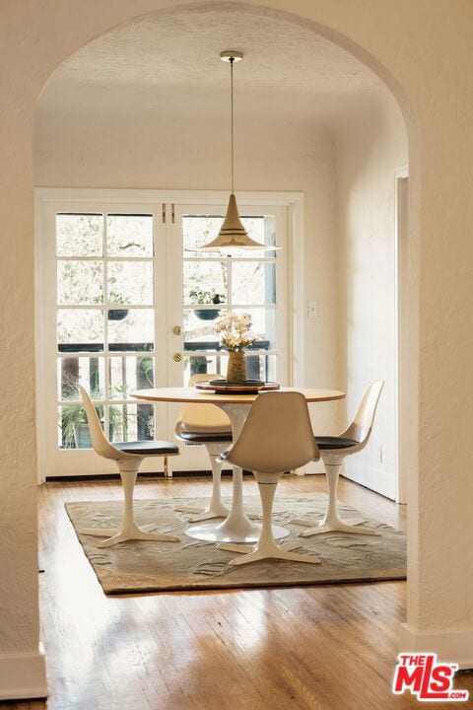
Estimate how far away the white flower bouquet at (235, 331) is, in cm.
515.6
